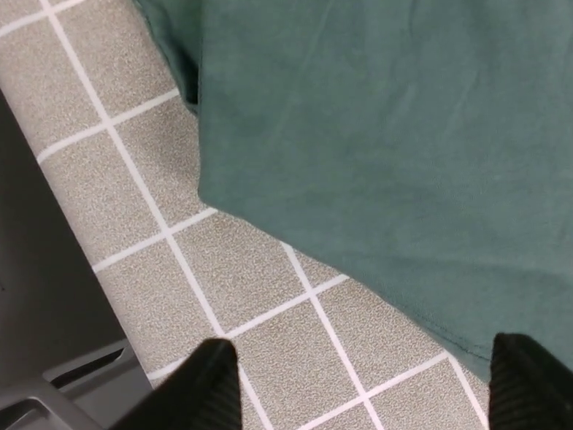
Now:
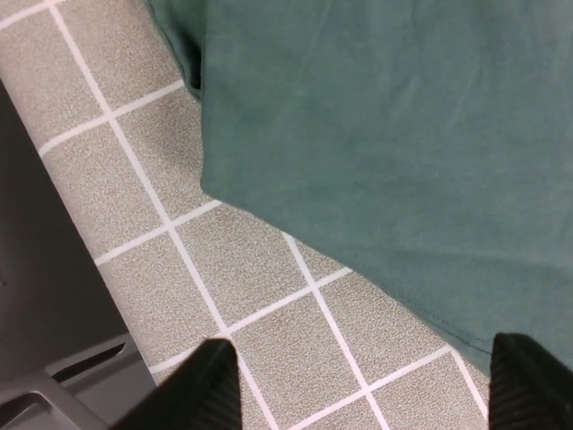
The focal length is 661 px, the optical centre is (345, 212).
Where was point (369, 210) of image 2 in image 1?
[367, 217]
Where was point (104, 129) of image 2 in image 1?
[102, 137]
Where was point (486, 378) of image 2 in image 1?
[484, 383]
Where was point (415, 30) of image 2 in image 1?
[412, 37]
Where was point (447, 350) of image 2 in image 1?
[444, 357]
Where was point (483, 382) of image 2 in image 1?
[481, 388]
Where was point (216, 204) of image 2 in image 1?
[213, 212]
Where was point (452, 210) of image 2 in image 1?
[449, 217]
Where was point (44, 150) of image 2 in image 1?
[42, 157]
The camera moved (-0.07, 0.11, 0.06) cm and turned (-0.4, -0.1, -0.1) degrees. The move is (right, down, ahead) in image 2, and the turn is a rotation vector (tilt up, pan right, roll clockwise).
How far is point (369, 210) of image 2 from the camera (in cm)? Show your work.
Same point in image 1: (367, 217)
Lens distortion: small
Corrected for the turn = (367, 217) rotated by (0.4, 0.1, 0.1) degrees = (368, 212)
Shift in y = 212 - 210 = 2 px, too small to triangulate
Estimated depth: about 27.1 cm
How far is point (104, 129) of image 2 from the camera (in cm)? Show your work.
Same point in image 1: (102, 137)
Lens distortion: small
Corrected for the turn = (102, 137) rotated by (0.4, 0.1, 0.1) degrees = (103, 132)
Shift in y = 132 - 129 = 3 px, too small to triangulate
Estimated depth: about 27.6 cm
